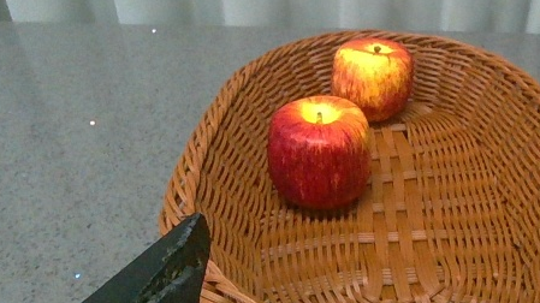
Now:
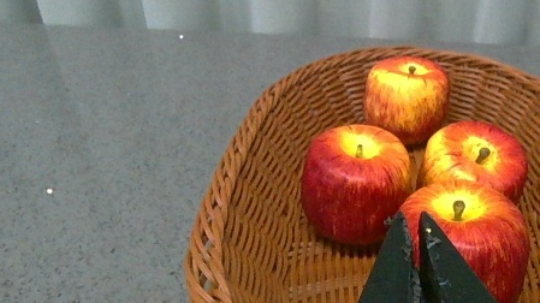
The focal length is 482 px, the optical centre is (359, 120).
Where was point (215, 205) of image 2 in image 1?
[188, 170]
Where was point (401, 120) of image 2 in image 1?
[366, 96]
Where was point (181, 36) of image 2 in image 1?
[153, 30]
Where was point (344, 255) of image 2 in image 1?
[314, 220]
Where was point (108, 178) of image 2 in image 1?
[83, 161]
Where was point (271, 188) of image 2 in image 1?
[242, 160]
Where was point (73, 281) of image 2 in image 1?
[51, 255]
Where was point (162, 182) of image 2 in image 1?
[137, 163]
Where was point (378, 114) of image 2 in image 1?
[344, 91]
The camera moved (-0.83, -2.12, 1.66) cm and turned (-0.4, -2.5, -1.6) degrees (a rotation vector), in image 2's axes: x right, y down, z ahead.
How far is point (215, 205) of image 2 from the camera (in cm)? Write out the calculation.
Match in image 1: (188, 170)
Lens distortion: small
With the camera's turn undone = (188, 170) rotated by (0.4, 2.5, 1.6) degrees = (210, 161)
Shift in y = 161 - 205 = -44 px
Pixels from centre = 161 - 120 = 41 px
Depth = (focal length * move down - pixels from centre * move ahead) / shift = (482 * (-2.12) - 41 * 1.66) / (-44) = (-1021.84 - 68.06) / (-44) = -1089.9 / (-44) = 24.8 cm
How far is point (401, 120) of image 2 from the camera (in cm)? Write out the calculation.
Match in image 1: (366, 96)
Lens distortion: small
With the camera's turn undone = (366, 96) rotated by (0.4, 2.5, 1.6) degrees = (388, 93)
Shift in y = 93 - 120 = -27 px
Pixels from centre = 93 - 120 = -27 px
Depth = (focal length * move down - pixels from centre * move ahead) / shift = (482 * (-2.12) - (-27) * 1.66) / (-27) = (-1021.84 - (-44.82)) / (-27) = -977.02 / (-27) = 36.2 cm
